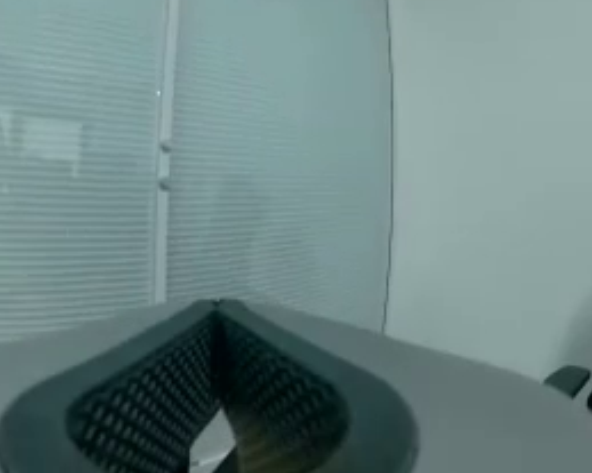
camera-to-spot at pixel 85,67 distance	68 cm
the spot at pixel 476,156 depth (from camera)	138 cm
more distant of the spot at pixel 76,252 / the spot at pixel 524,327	The spot at pixel 524,327
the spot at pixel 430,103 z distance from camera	147 cm
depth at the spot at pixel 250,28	95 cm
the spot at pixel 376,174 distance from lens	143 cm
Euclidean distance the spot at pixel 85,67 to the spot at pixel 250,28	53 cm
